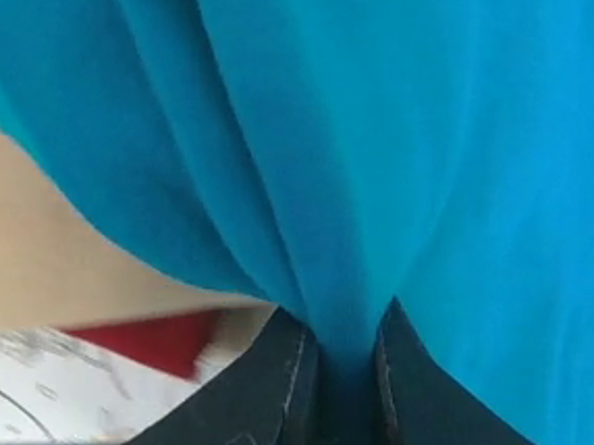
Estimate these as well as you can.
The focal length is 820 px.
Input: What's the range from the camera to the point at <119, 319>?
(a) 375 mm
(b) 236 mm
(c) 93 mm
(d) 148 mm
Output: (b)
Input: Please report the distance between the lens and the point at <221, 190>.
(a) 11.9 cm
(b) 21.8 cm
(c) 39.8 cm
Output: (a)
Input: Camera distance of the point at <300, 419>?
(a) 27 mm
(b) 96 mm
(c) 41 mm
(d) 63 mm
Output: (b)
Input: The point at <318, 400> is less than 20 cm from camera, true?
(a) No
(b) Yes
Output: (b)
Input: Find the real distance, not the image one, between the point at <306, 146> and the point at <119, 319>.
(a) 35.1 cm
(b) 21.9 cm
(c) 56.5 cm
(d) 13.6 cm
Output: (d)
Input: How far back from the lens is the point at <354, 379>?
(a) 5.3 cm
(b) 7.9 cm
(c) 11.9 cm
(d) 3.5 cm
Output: (c)
